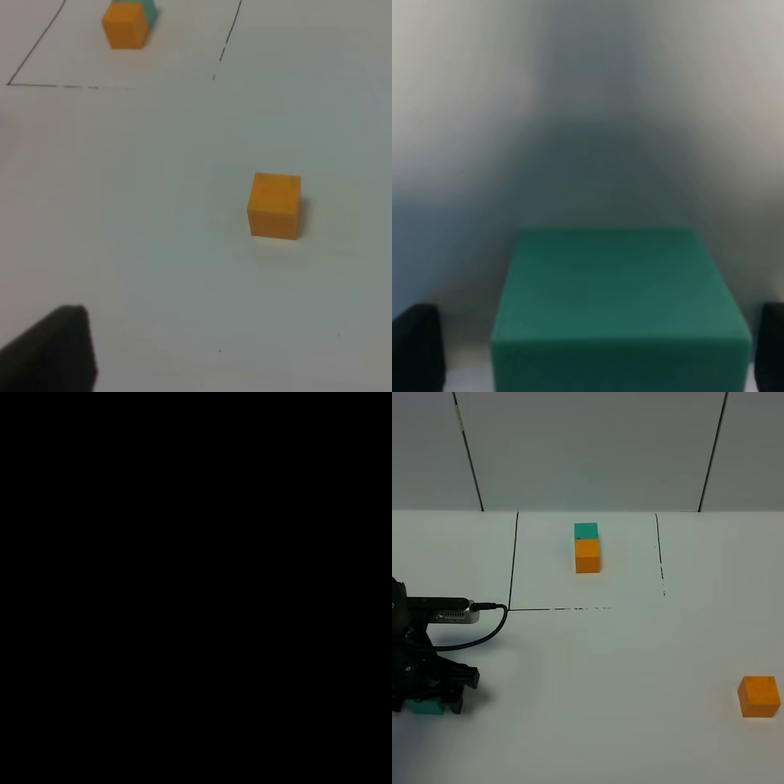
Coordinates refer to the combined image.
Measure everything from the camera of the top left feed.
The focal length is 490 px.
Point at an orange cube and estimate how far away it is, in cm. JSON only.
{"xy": [275, 204], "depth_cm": 39.0}
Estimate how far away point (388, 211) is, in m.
0.423
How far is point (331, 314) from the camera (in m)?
0.368
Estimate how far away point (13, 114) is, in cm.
54.9
